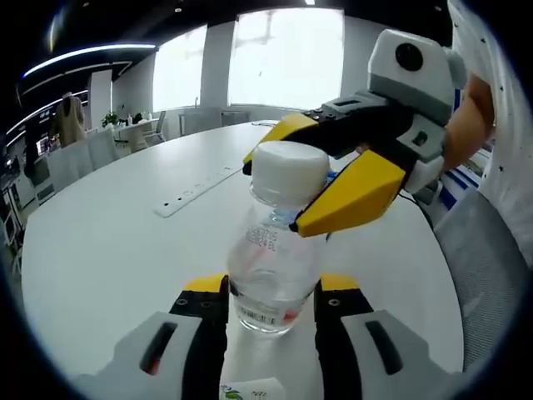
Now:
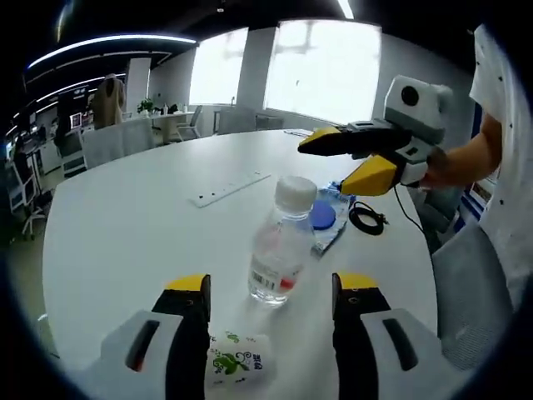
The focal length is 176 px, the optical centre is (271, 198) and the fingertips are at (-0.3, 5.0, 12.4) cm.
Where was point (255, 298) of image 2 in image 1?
[248, 328]
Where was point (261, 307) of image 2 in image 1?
[258, 336]
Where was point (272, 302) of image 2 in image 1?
[273, 333]
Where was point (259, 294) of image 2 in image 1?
[253, 328]
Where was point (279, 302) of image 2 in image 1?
[282, 332]
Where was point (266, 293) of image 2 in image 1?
[263, 328]
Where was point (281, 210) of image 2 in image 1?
[266, 204]
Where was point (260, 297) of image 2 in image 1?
[255, 330]
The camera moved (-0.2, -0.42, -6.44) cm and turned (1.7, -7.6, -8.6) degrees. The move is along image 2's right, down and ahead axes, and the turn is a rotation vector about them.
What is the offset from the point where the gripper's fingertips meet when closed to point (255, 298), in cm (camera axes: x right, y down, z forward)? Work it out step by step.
In image 1: (248, 328)
Lens distortion: too large to triangulate
Estimated depth ≈ 20.9 cm
Right of the camera ≈ -2.2 cm
Down from the camera ≈ 13.6 cm
From the fingertips = (right, down, depth) − fingertips = (-2.2, 13.6, 20.9) − (-0.3, 5.0, 12.4) = (-1.9, 8.6, 8.5) cm
Would the fingertips close on that exact spot? no
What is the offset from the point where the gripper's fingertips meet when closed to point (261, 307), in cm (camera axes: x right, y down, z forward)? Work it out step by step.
In image 1: (258, 336)
Lens distortion: too large to triangulate
Estimated depth ≈ 20.4 cm
Right of the camera ≈ -1.4 cm
Down from the camera ≈ 14.7 cm
From the fingertips = (right, down, depth) − fingertips = (-1.4, 14.7, 20.4) − (-0.3, 5.0, 12.4) = (-1.1, 9.7, 8.0) cm
Would the fingertips close on that exact spot? no
